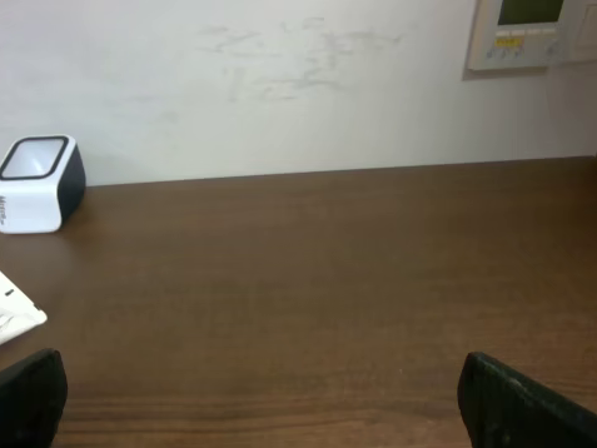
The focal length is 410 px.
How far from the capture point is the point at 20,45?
490 mm

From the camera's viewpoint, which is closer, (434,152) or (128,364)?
(128,364)

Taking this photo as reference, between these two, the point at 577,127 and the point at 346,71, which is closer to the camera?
the point at 346,71

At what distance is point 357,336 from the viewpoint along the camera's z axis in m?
0.338

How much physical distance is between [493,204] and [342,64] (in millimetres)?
270

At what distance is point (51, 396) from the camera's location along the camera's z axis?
8.5cm

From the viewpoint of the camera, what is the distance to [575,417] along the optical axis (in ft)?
0.224

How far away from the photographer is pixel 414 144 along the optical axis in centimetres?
63.2

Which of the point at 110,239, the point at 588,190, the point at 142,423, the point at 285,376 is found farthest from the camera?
the point at 588,190

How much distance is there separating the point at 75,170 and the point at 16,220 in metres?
0.099

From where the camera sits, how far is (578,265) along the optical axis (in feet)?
1.404

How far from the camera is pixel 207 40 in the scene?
51.8 centimetres

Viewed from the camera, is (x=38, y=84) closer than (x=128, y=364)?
No

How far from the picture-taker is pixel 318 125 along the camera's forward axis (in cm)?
59.6

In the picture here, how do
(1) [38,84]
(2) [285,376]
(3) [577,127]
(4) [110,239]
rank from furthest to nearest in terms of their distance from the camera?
(3) [577,127] → (1) [38,84] → (4) [110,239] → (2) [285,376]

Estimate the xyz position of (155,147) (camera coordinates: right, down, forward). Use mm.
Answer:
(-211, -113, 580)

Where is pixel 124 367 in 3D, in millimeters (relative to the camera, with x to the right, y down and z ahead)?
(-134, 111, 301)

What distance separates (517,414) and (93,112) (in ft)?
1.970

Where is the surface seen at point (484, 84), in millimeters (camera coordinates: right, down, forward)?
(262, -198, 598)

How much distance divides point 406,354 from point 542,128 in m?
0.497

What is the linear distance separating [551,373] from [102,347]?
1.125 feet

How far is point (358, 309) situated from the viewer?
365 mm

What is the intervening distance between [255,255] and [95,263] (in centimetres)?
17.3
